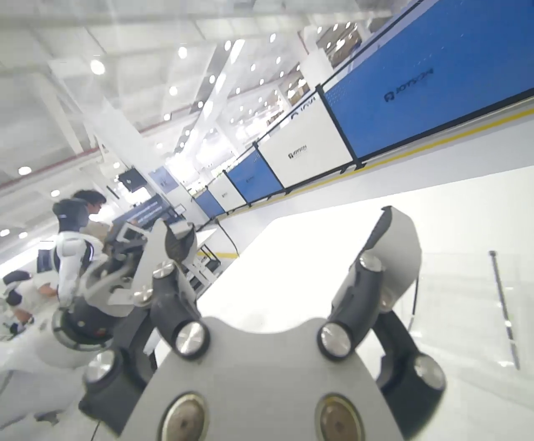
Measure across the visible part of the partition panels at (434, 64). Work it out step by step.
Physical size ≈ 88.2 cm
Edges: (417, 17), (457, 123)
Apparent size = √((457 - 417)² + (123 - 17)²) = 113 px
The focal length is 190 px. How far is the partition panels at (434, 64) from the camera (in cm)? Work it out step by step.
Depth = focal length × physical size / apparent size = 190 × 88.2 / 113 = 148.3 cm
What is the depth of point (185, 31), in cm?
300.6
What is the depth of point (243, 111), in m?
5.288
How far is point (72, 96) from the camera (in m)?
2.539
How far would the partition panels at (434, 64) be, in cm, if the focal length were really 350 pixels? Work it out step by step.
Depth = focal length × physical size / apparent size = 350 × 88.2 / 113 = 273.2 cm
